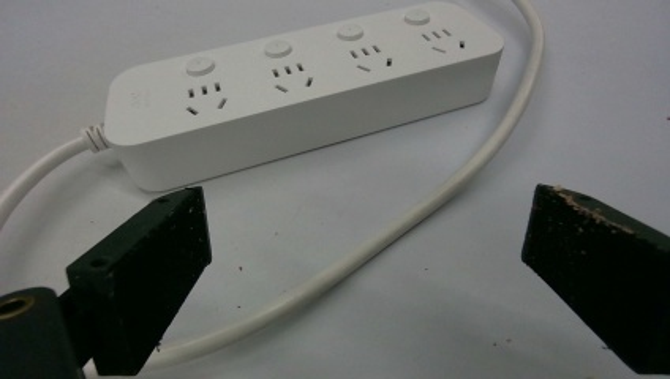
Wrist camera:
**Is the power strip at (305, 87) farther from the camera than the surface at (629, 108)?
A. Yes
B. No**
B.

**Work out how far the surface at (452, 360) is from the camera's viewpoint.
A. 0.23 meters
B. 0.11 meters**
B.

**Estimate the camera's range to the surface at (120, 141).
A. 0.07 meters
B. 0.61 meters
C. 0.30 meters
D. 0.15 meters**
D.

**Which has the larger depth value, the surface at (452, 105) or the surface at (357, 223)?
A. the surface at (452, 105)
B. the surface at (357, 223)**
A.

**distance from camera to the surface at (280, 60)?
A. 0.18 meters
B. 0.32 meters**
A.

